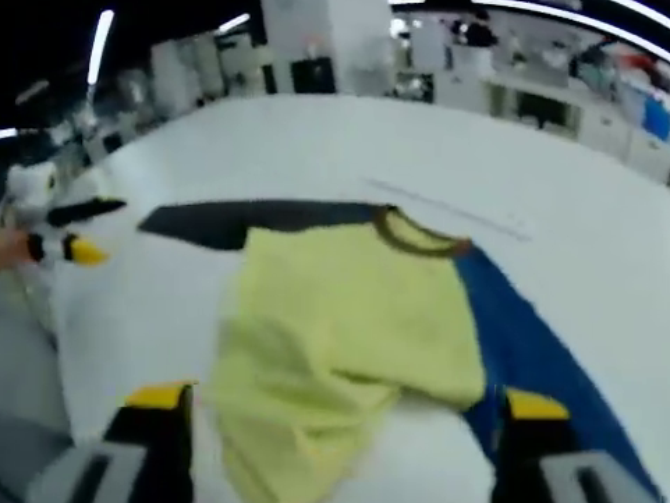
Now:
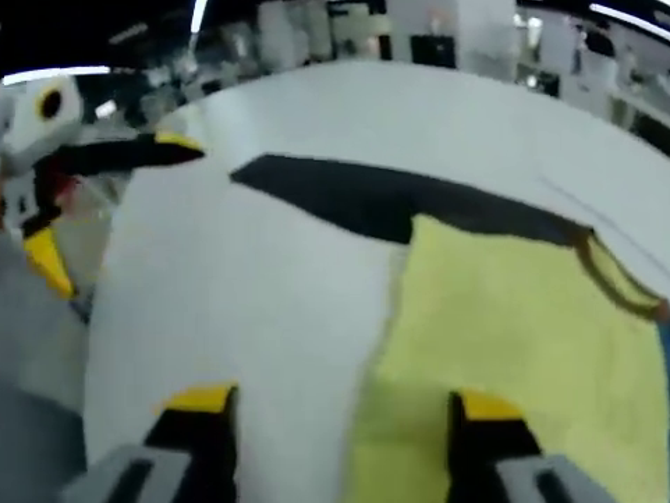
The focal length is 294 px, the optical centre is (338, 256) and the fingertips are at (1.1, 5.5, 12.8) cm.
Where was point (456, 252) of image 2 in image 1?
[273, 248]
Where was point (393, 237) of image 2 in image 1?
[238, 246]
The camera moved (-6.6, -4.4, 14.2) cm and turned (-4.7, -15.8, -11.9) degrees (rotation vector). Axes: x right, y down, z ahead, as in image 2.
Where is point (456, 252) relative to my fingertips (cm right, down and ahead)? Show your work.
Match in image 1: (273, 248)
Lens distortion: too large to triangulate
Depth by eye ≈ 23.8 cm
Right of the camera ≈ 10.1 cm
Down from the camera ≈ -0.3 cm
Offset = (right, down, depth) - fingertips = (10.1, -0.3, 23.8) - (1.1, 5.5, 12.8) = (9.0, -5.8, 11.0) cm
If I closed now, would that point be between the fingertips? no
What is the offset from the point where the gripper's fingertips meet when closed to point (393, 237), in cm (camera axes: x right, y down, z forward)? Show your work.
Match in image 1: (238, 246)
Lens distortion: too large to triangulate
Depth by eye ≈ 26.4 cm
Right of the camera = (x - centre x) · depth / focal length = (393 - 338) · 26.4 / 294 = 4.9 cm
Down from the camera = (y - centre y) · depth / focal length = (237 - 256) · 26.4 / 294 = -1.7 cm
Offset = (right, down, depth) - fingertips = (4.9, -1.7, 26.4) - (1.1, 5.5, 12.8) = (3.8, -7.2, 13.6) cm
If I closed now, would that point be between the fingertips? no
